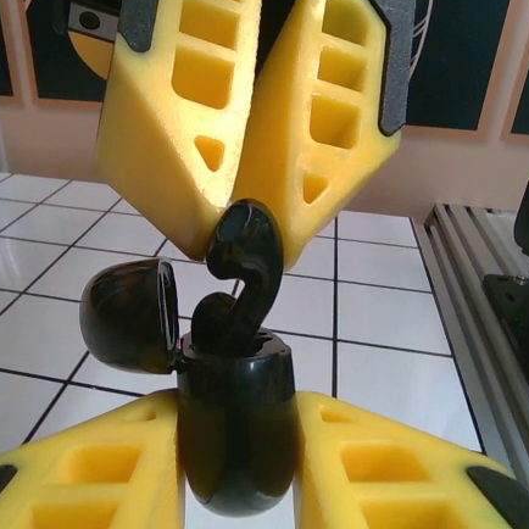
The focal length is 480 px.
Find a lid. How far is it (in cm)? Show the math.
Pixel: (127, 315)
Opposite edges: (129, 262), (129, 371)
Apparent size = 371 - 262 = 109 px
Physical size ≈ 1.9 cm
Distance from the camera = focal length · physical size / apparent size = 480 · 1.9 / 109 = 8.4 cm
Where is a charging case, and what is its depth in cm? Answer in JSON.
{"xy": [232, 456], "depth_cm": 7.5}
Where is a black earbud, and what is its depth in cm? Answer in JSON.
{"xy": [246, 256], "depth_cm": 8.2}
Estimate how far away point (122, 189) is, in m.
0.10
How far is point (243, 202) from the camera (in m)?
0.08
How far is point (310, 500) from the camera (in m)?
0.06
